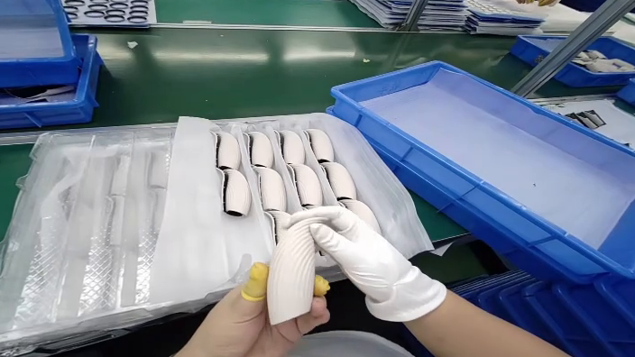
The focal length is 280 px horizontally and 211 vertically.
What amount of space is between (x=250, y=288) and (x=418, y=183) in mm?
384

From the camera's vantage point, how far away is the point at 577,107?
88.0 cm

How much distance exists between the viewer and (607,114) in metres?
0.883

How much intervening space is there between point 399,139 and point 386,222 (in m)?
0.188

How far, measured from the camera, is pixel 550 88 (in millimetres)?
1087

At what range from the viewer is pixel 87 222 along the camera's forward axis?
0.382 m

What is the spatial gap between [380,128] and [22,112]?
649mm

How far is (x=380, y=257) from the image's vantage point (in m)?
0.247

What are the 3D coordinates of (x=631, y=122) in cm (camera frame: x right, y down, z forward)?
(96.5, -22.9, 87.0)

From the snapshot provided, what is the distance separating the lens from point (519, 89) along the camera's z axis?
760 millimetres

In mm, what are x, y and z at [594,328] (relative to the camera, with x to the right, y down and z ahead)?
(380, 272, 395)

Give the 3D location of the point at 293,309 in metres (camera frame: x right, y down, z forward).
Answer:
(-0.018, 0.126, 0.208)

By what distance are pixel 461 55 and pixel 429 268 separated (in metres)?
1.332

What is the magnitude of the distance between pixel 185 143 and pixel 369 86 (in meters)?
0.401

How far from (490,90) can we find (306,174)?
52.6cm

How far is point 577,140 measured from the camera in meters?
0.581

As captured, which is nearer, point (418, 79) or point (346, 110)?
point (346, 110)

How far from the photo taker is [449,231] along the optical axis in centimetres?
51.9

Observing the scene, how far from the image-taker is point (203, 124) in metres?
0.474
